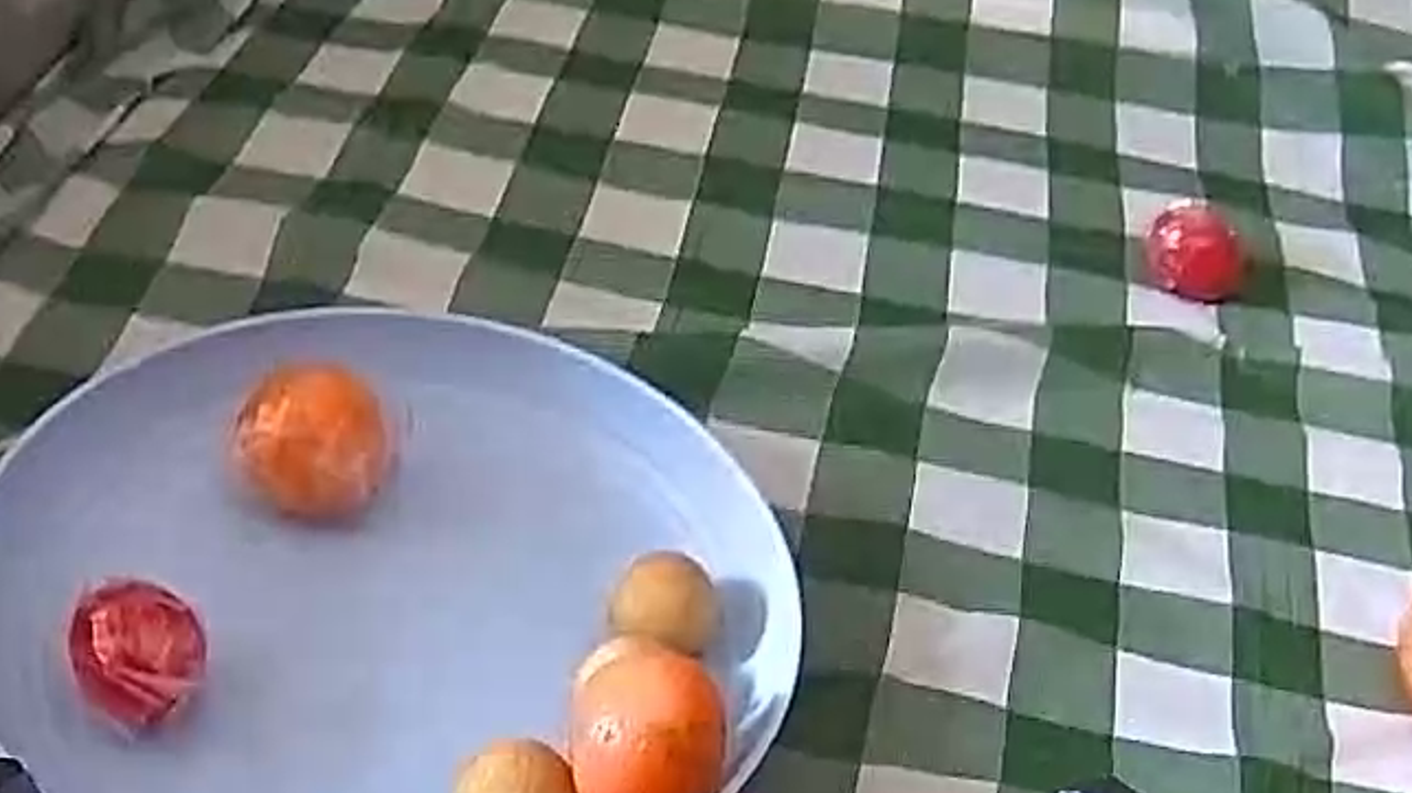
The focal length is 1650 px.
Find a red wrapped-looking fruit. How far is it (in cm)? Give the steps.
Position in the image: (137, 655)
Edges: (136, 581), (136, 732)
Apparent size = 732 − 581 = 151 px
Physical size ≈ 3.4 cm
Depth = focal length × physical size ÷ apparent size = 1650 × 3.4 ÷ 151 = 37.2 cm
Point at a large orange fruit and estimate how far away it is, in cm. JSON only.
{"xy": [646, 736], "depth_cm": 32.9}
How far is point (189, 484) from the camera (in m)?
0.419
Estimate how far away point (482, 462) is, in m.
0.437
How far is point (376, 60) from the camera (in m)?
0.610
